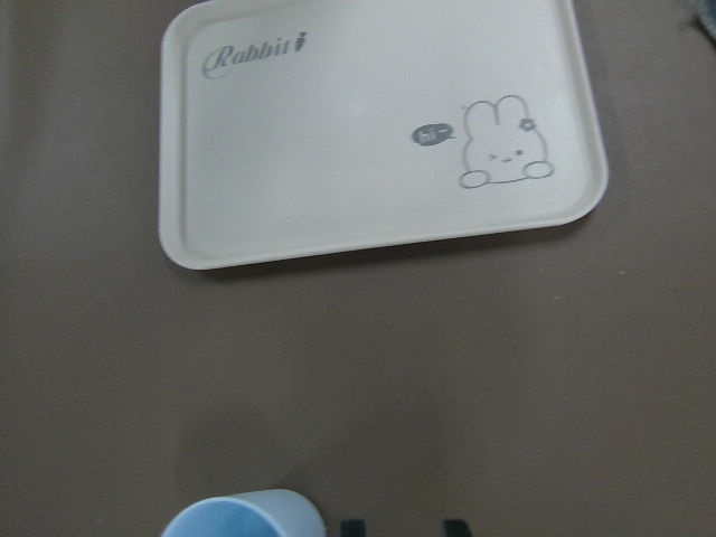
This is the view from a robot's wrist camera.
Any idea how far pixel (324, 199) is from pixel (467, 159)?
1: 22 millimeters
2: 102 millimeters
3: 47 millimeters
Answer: 2
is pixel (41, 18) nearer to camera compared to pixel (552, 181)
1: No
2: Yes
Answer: 1
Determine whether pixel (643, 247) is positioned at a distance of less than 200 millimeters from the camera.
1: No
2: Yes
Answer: 1
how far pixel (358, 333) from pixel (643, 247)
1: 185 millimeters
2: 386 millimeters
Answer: 1
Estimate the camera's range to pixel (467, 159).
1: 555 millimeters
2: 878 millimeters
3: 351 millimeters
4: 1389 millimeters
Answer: 3
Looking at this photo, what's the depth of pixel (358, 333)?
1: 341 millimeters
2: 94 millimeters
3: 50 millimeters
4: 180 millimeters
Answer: 1
